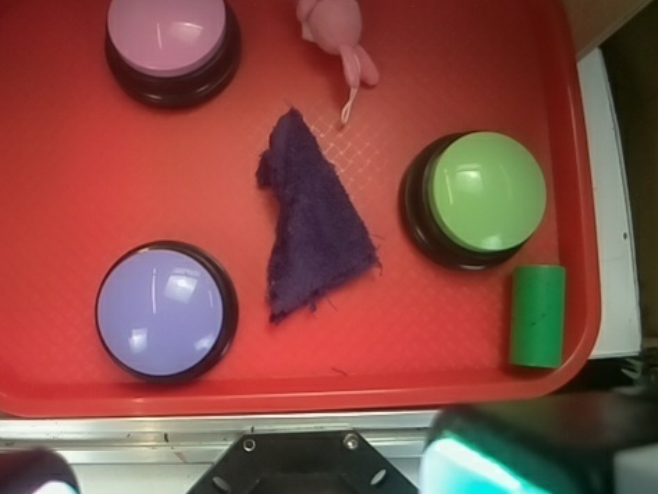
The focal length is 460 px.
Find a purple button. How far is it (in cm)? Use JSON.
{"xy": [166, 312], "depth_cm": 25.7}
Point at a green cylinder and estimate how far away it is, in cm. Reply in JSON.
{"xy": [539, 317], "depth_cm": 27.4}
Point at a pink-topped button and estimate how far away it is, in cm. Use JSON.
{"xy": [169, 27], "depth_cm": 26.3}
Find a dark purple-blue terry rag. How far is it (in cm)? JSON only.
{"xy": [313, 224], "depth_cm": 27.0}
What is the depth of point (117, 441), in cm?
28.2
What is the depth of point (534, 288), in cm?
27.6
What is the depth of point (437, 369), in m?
0.292
